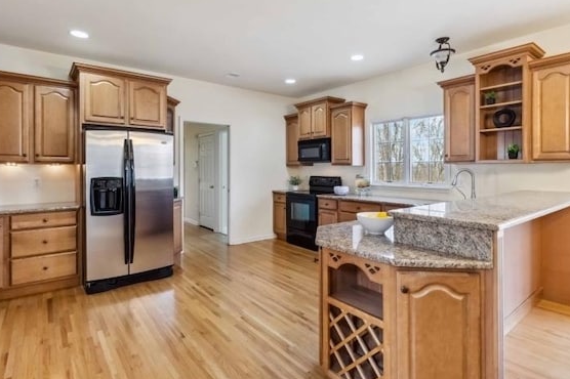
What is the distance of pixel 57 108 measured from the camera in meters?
3.74

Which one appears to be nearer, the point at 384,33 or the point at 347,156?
the point at 384,33

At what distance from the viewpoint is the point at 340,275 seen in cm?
209

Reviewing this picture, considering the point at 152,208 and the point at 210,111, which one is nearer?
the point at 152,208

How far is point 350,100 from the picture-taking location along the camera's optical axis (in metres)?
5.44

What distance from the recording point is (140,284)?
3834mm

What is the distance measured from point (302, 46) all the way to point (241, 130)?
7.47 ft

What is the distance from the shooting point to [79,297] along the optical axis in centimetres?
341

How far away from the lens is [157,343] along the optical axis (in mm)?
2494

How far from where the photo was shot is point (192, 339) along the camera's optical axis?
2.56 meters

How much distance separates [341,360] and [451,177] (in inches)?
120

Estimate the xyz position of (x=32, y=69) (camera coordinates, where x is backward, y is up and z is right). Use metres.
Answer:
(-3.82, 1.42, -2.97)

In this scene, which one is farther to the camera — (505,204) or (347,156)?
(347,156)

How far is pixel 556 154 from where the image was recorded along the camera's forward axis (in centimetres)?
307

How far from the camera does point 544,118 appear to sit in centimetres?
313

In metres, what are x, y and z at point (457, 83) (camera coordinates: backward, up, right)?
(-3.70, 1.19, 1.93)

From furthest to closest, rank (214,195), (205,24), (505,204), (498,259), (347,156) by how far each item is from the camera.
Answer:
(214,195)
(347,156)
(205,24)
(505,204)
(498,259)

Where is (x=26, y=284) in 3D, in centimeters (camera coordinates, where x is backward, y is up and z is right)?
(-338, -99, -269)

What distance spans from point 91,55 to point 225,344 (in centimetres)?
377

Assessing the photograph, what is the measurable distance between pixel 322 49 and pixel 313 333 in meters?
3.10

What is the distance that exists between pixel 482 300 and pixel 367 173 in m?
3.71

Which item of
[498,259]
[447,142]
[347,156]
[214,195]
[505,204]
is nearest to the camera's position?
[498,259]

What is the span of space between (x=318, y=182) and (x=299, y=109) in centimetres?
134
